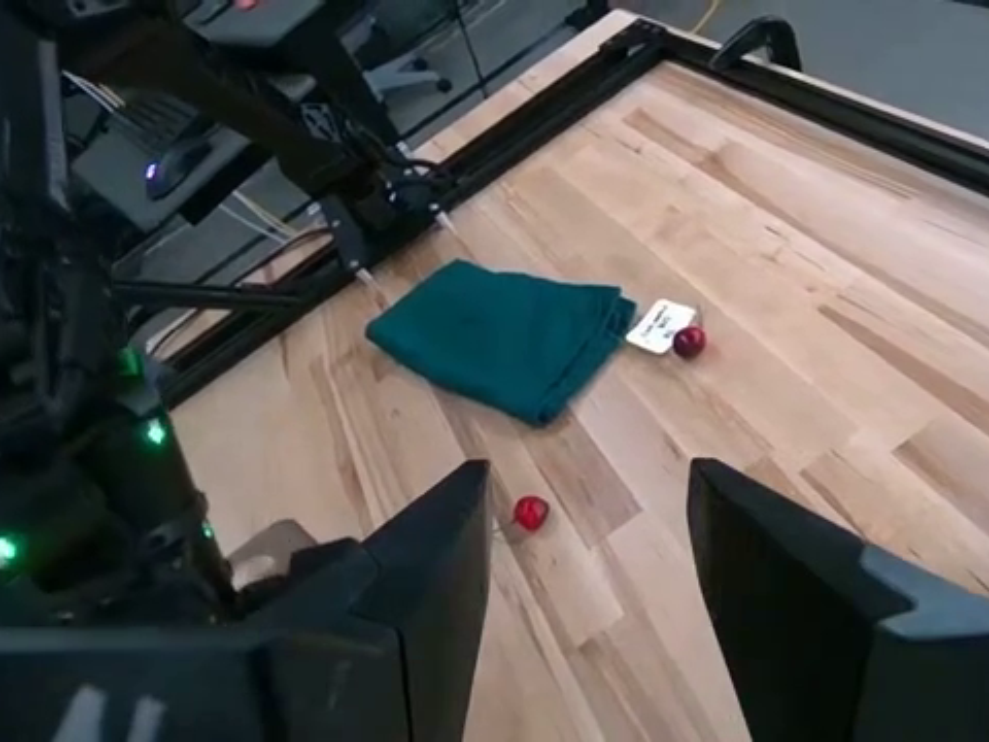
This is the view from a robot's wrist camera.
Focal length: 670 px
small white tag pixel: (662,324)
